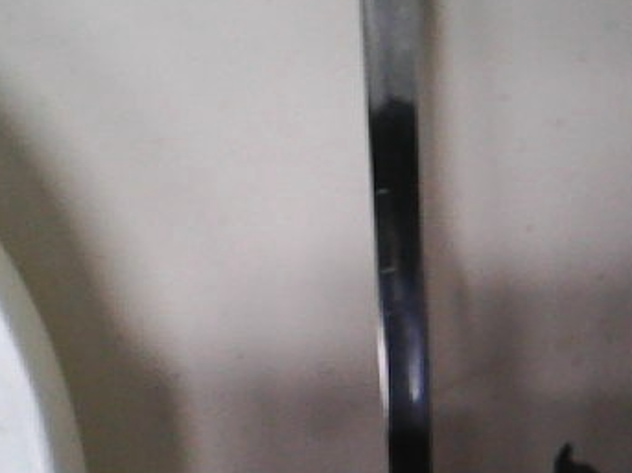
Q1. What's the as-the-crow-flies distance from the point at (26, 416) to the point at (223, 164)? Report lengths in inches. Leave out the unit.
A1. 1.9

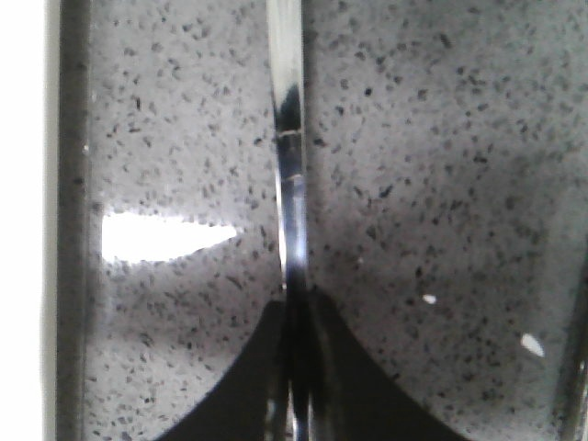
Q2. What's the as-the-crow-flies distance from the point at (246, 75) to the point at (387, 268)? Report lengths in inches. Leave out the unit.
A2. 2.4

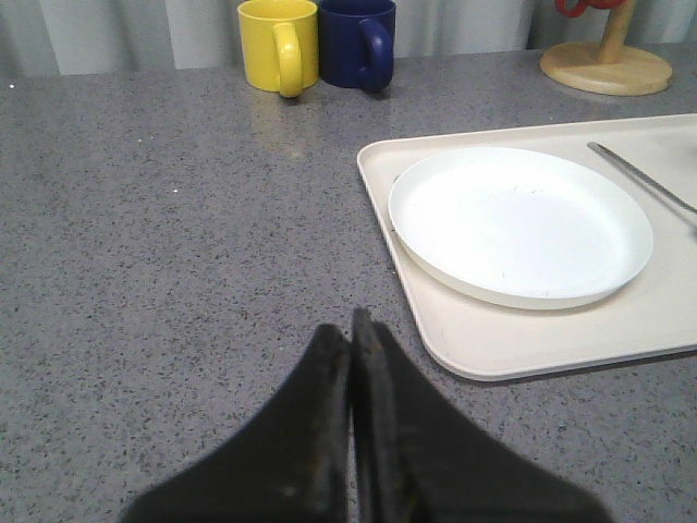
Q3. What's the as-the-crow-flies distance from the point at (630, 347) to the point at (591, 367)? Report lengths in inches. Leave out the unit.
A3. 1.2

